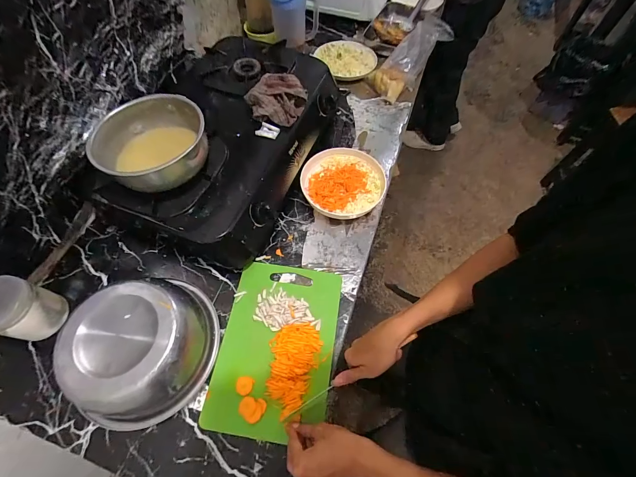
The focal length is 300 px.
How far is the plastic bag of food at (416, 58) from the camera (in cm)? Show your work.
Edges: (445, 22), (379, 95)
Real span ~ 27.1 cm
Span in pixels = sqrt((445 - 379)**2 + (95 - 22)**2) = 98 px
Distance = focal length * real span / span in pixels = 300 * 27.1 / 98 = 83.0 cm
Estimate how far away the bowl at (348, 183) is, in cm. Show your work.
Edges: (300, 183), (387, 183)
Real span ~ 20.0 cm
Span in pixels = 387 - 300 = 87 px
Distance = focal length * real span / span in pixels = 300 * 20.0 / 87 = 69.0 cm
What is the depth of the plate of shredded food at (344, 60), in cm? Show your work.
Edges: (312, 56), (377, 56)
Real span ~ 18.8 cm
Span in pixels = 377 - 312 = 65 px
Distance = focal length * real span / span in pixels = 300 * 18.8 / 65 = 86.8 cm
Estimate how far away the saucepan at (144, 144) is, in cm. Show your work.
Edges: (85, 144), (208, 144)
Real span ~ 22.3 cm
Span in pixels = 208 - 85 = 123 px
Distance = focal length * real span / span in pixels = 300 * 22.3 / 123 = 54.4 cm
